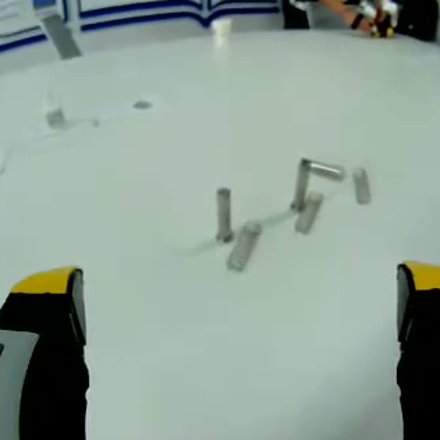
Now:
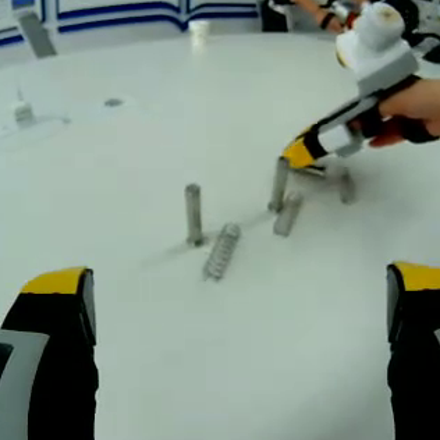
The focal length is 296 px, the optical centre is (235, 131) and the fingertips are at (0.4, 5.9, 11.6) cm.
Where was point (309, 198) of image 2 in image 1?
[329, 197]
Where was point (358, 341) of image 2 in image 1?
[369, 334]
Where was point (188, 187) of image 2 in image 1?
[219, 190]
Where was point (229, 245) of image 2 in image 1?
[250, 242]
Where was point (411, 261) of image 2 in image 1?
[422, 260]
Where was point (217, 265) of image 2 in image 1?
[239, 261]
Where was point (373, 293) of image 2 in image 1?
[385, 291]
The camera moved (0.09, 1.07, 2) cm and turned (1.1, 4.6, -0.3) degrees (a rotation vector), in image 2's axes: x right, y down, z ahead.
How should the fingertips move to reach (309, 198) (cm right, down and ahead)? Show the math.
Same point in image 1: (329, 197)
Lens distortion: small
Corrected for the turn = (329, 197) rotated by (-1.1, -4.6, 0.3) degrees = (303, 202)
Disparity in x = 303 - 309 = -6 px, too small to triangulate
Depth: about 30.0 cm
Right of the camera: about 7.9 cm
Down from the camera: about 7.1 cm
From the fingertips = (right, down, depth) - fingertips = (7.9, 7.1, 30.0) - (0.4, 5.9, 11.6) = (7.5, 1.2, 18.4) cm
Between the fingers? no
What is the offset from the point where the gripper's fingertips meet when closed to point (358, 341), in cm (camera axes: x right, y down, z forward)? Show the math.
Same point in image 1: (369, 334)
Lens distortion: too large to triangulate
Depth: about 15.3 cm
Right of the camera: about 8.5 cm
Down from the camera: about 14.6 cm
From the fingertips = (right, down, depth) - fingertips = (8.5, 14.6, 15.3) - (0.4, 5.9, 11.6) = (8.1, 8.7, 3.7) cm
Between the fingers? no
